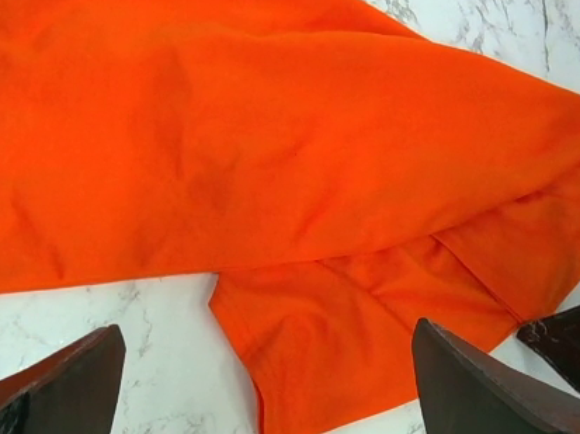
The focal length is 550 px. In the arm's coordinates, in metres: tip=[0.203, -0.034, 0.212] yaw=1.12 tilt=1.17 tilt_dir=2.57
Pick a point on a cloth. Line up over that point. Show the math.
Cloth: at (146, 103)
Where the gripper would land: (181, 389)
Gap right in the picture ~ -0.031 m
Gap up in the picture ~ 0.187 m
Picture right, in the arm's axes = (cos(yaw), sin(yaw)) = (cos(1.12), sin(1.12)) = (0.436, 0.900)
Picture up, in the arm's axes = (-sin(yaw), cos(yaw)) = (-0.900, 0.436)
Move = gap right * picture right + gap up * picture up = -0.031 * (0.436, 0.900) + 0.187 * (-0.900, 0.436) = (-0.182, 0.054) m
Goal = tip + move = (0.203, -0.034) + (-0.182, 0.054) = (0.021, 0.020) m
Length of the move = sqrt((-0.182)**2 + 0.054**2) = 0.190 m
Lined up before moving (within 0.02 m)? 0.190 >= 0.02, so no
